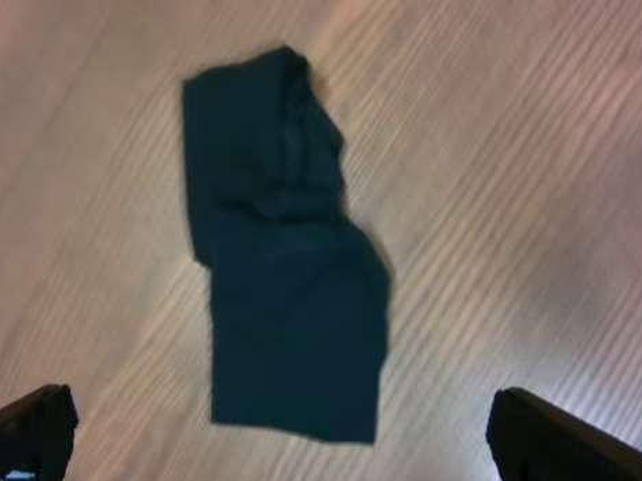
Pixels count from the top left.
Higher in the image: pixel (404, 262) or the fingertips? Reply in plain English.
In the image, pixel (404, 262) appears higher than the fingertips.
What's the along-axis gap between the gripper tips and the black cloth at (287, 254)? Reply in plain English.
The gripper's remaining advance to be level with the black cloth at (287, 254) is 11.0 in.
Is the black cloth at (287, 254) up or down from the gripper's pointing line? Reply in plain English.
For pointing at the black cloth at (287, 254), the required vertical shift in the end effector's frame is down.
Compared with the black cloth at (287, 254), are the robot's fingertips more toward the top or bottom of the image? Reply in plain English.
The robot's fingertips are nearer the bottom of the image than the black cloth at (287, 254).
